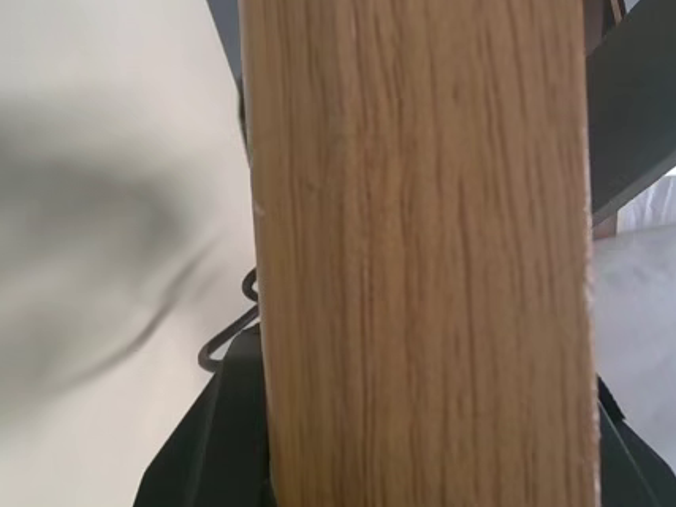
What is the depth value of the spot at x=390, y=122? Reply in plain English. -> That's 5.9 centimeters.
From where this photo was taken, how far away is the wood rail at x=417, y=276? Reply in plain English. -> Maybe 5.8 centimeters.
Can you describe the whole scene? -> A light brown piece of wood runs from the top to the bottom of the view, very close to the camera. Dark gripper parts stick out on both sides of it near the bottom, and a dark bent wire or loop shows at its left. The left side is a pale surface with soft shadows, while a dark bar and whitish material appear on the right.
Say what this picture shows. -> A wooden board or block with visible grain fills the middle of the view, in front of a pale surface and some dark gripper parts.
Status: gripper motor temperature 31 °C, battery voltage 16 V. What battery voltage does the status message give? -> 16 V
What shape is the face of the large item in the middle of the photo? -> It is a long, roughly rectangular shape with straight sides.
